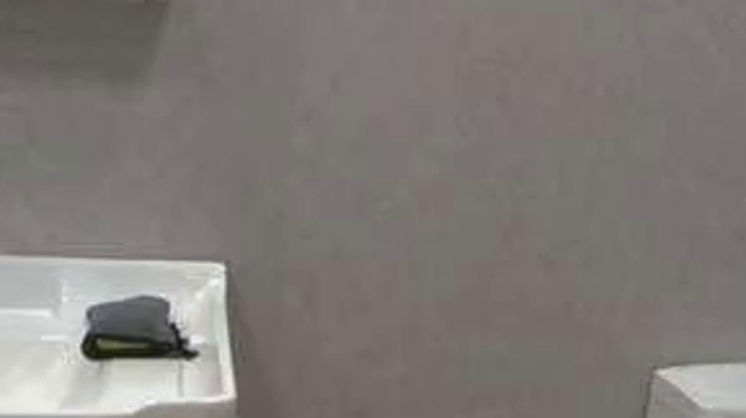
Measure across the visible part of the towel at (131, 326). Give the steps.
Real span ≈ 8.7 cm
Edge pixels: (85, 328), (175, 326)
Span in pixels = √((175 − 85)² + (328 − 326)²) = 90 px
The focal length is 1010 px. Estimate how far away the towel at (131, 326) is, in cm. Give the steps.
Depth = focal length × real span ÷ span in pixels = 1010 × 8.7 ÷ 90 = 97.6 cm
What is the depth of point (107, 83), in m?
1.125
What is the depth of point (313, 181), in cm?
117.1
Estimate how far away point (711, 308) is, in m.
1.290
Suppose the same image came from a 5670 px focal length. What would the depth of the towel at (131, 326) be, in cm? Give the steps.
Depth = focal length × real span ÷ span in pixels = 5670 × 8.7 ÷ 90 = 548.1 cm
